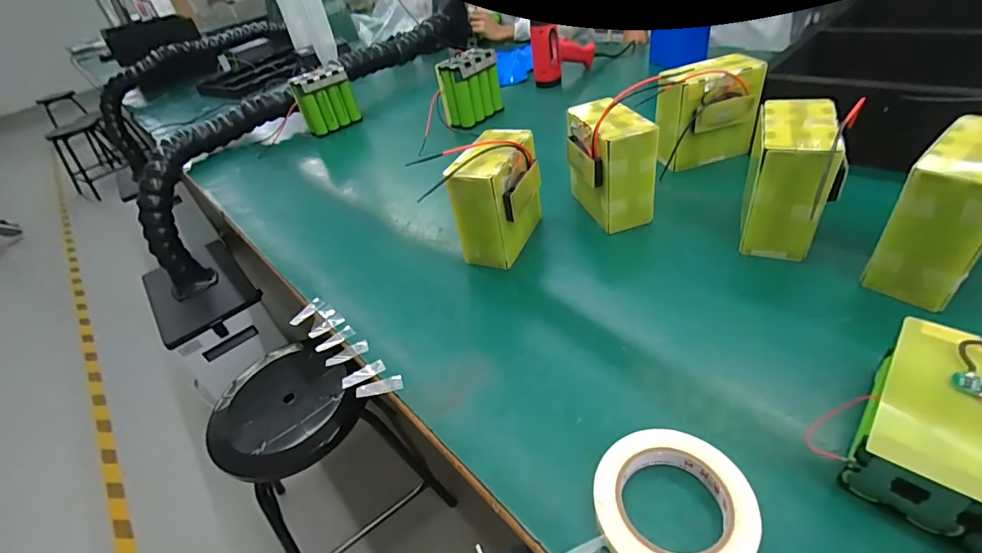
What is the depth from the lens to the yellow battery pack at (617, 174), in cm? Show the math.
Opposite edges: (610, 97), (610, 234)
Actual span across the view: about 20.2 cm
Span in the image = 234 - 97 = 137 px
Focal length: about 450 px
Distance = focal length * actual span / span in the image = 450 * 20.2 / 137 = 66.4 cm
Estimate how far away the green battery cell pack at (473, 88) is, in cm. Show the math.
Opposite edges: (459, 52), (475, 126)
Actual span across the view: about 17.9 cm
Span in the image = sqrt((475 - 459)^2 + (126 - 52)^2) = 76 px
Distance = focal length * actual span / span in the image = 450 * 17.9 / 76 = 106.0 cm
